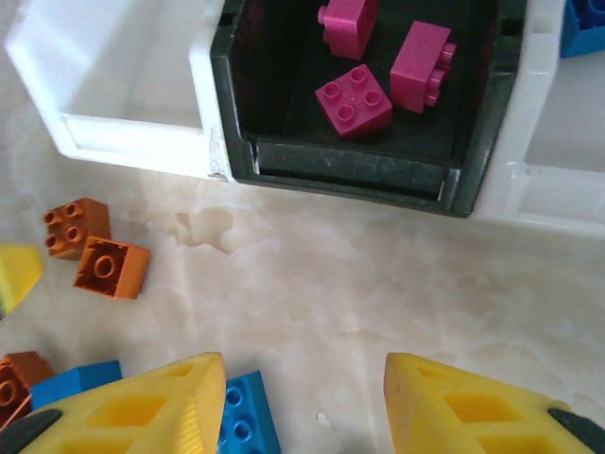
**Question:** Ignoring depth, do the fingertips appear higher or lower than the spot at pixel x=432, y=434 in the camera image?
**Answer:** The fingertips are higher in the camera image.

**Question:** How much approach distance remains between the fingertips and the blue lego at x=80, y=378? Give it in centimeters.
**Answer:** Estimated 7.3 centimeters.

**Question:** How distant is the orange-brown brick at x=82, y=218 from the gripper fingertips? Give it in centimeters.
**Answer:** approx 19.9 centimeters

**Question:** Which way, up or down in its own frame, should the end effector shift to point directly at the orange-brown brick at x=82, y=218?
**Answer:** Go down.

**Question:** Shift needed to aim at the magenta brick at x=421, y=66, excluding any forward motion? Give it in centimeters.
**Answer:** Jog 5.8 centimeters right and 6.6 centimeters up.

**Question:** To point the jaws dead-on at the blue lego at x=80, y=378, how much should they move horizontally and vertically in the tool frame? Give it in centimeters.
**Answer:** Shift it 11.8 centimeters left and 8.3 centimeters down.

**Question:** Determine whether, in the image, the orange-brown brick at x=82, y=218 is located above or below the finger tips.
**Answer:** In the image, the orange-brown brick at x=82, y=218 is above the finger tips.

